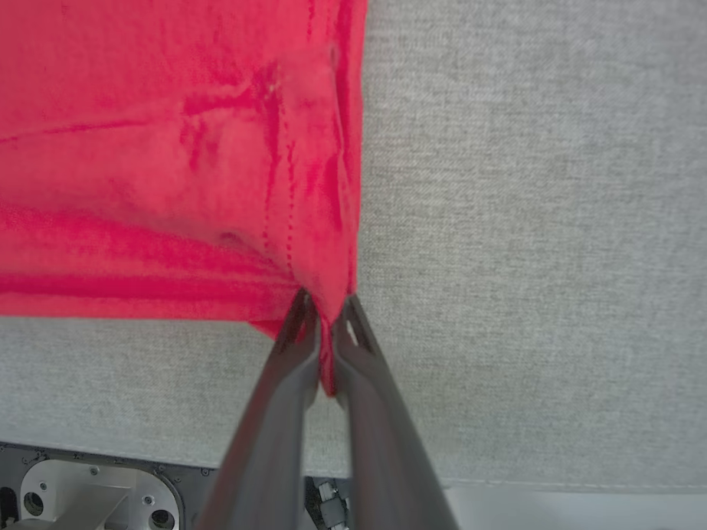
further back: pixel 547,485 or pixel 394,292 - Pixel 547,485.
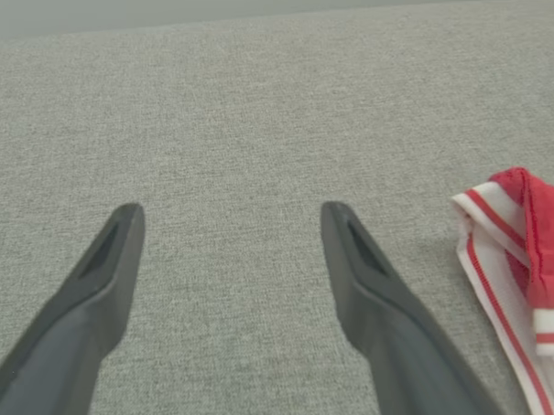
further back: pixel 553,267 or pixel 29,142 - Pixel 29,142.
